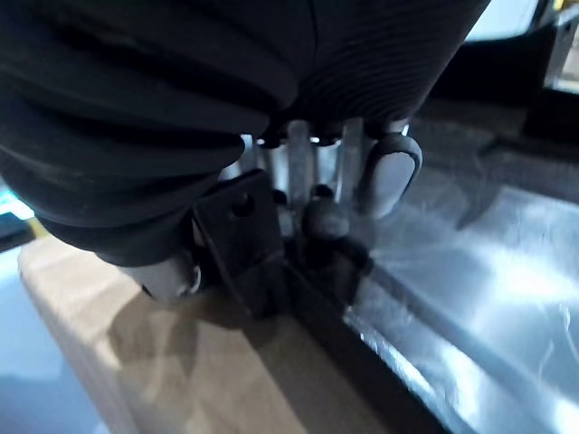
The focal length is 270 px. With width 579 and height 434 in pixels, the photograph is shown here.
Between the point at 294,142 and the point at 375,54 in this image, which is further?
the point at 294,142

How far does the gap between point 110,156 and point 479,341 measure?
0.128 m

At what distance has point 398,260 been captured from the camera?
0.130m

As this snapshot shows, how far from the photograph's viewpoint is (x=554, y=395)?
0.085m

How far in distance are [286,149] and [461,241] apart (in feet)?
0.372

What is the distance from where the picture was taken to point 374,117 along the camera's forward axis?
8.3cm

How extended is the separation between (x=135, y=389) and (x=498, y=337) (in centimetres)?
12.9

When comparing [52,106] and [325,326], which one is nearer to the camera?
[52,106]

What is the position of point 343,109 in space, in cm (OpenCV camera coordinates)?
(1.7, -3.4, 7.8)

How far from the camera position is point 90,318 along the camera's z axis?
104mm

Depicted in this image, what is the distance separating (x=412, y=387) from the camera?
2.96 inches

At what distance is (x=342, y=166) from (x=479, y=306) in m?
0.083

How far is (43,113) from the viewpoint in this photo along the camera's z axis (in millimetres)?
42

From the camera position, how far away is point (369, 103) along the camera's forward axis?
0.075 m

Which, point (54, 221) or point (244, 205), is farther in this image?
point (244, 205)

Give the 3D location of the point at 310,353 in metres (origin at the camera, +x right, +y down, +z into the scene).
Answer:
(0.009, 0.042, 0.092)

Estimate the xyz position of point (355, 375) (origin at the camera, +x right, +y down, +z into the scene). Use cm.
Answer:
(2.4, 4.9, 8.9)

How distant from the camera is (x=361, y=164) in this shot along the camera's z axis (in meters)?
0.104

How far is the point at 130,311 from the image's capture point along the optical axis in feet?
0.337

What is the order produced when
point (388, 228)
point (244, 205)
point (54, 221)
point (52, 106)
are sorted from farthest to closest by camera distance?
point (388, 228)
point (244, 205)
point (54, 221)
point (52, 106)

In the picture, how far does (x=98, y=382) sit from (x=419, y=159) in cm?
15.3

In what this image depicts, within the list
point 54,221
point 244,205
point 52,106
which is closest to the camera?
point 52,106
